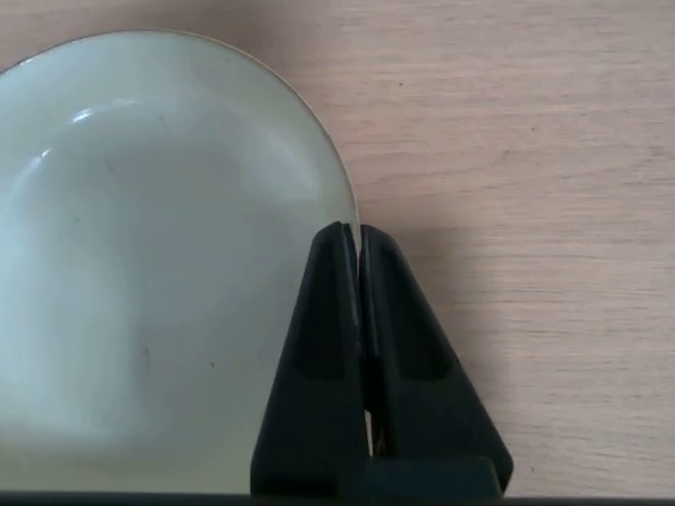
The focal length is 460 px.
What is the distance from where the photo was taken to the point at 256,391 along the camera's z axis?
14.5 cm

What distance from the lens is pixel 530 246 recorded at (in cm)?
15.6

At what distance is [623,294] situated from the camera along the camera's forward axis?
14.9cm

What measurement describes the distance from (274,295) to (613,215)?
0.12m

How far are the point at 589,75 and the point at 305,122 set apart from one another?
0.364 ft

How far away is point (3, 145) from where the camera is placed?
0.496ft

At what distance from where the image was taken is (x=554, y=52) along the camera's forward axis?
0.575 feet

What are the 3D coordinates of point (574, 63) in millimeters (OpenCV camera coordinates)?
(88, -71, 173)

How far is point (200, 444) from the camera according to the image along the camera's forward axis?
14.5 centimetres

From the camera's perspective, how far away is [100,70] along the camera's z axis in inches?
5.75

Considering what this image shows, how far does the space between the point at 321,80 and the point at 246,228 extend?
7.2cm

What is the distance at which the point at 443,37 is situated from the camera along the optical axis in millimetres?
181

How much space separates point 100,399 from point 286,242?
0.08m

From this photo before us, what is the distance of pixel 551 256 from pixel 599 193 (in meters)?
0.03

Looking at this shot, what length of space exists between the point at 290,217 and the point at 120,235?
0.200ft

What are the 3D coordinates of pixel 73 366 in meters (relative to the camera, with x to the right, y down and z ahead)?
(-0.089, 0.038, 0.151)

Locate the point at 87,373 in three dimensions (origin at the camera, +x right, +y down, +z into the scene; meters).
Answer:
(-0.084, 0.040, 0.150)

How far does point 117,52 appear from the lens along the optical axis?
0.467ft
